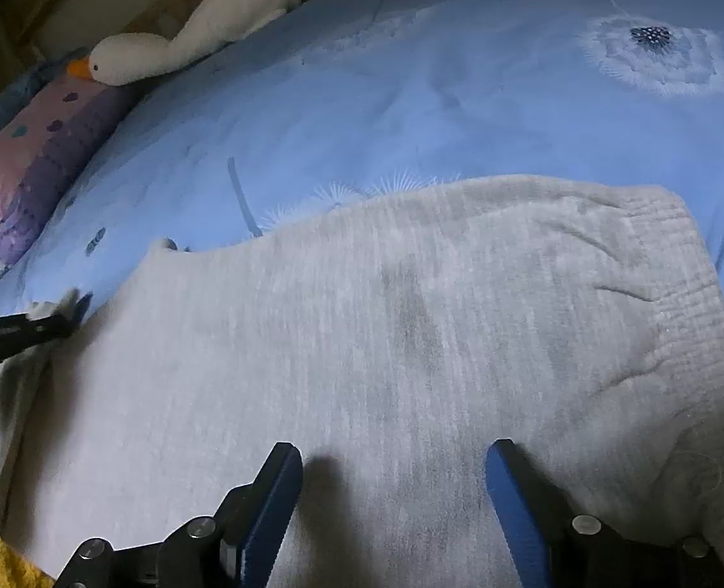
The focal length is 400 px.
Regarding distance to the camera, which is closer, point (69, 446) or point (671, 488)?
point (671, 488)

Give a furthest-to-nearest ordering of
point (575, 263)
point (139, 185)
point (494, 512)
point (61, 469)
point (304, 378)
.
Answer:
1. point (139, 185)
2. point (61, 469)
3. point (304, 378)
4. point (575, 263)
5. point (494, 512)

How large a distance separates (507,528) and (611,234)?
0.102 metres

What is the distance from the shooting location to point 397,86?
26.7 centimetres

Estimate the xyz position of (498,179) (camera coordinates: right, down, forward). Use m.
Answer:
(0.053, -0.047, 0.146)

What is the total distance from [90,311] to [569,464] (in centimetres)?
36.4

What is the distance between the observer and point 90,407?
0.664 feet

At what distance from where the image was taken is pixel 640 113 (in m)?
0.167

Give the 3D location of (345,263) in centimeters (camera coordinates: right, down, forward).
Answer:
(-0.7, -1.2, 16.0)

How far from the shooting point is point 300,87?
341 millimetres

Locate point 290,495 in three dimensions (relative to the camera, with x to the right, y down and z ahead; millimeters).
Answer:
(-21, 56, 100)

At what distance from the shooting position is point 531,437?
10.0 cm

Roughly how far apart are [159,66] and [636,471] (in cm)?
107.4

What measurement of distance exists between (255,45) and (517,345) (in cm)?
74.2

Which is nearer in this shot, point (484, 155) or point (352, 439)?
point (352, 439)

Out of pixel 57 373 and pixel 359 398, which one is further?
pixel 57 373

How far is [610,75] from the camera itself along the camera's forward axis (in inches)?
7.58

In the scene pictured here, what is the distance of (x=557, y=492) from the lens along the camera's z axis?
75mm

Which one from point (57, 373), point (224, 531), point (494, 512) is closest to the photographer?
point (224, 531)

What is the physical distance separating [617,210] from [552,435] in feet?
0.280

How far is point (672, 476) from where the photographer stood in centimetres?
7.4

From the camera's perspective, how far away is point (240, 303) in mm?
176

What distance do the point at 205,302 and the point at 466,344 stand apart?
0.426ft
